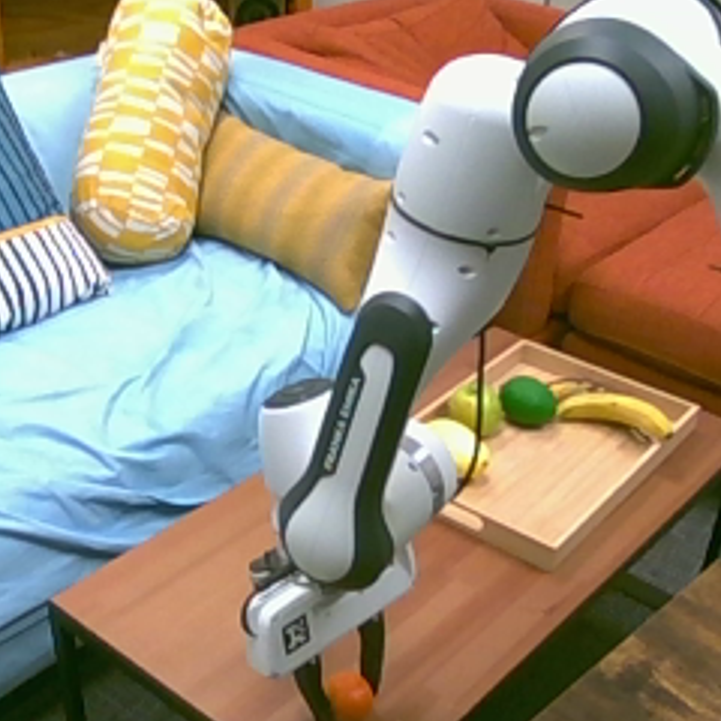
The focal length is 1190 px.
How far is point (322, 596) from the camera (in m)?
1.111
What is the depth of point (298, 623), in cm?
110.1
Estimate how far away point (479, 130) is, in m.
0.818
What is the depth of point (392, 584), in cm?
117.3
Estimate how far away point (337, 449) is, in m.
0.921
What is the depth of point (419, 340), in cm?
86.7
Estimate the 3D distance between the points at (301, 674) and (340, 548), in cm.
24.2
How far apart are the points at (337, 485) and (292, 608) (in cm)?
19.8
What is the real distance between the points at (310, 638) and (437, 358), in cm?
34.6
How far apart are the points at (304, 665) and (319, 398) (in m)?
0.265
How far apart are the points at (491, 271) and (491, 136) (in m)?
0.100
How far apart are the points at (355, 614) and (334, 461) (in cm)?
26.8
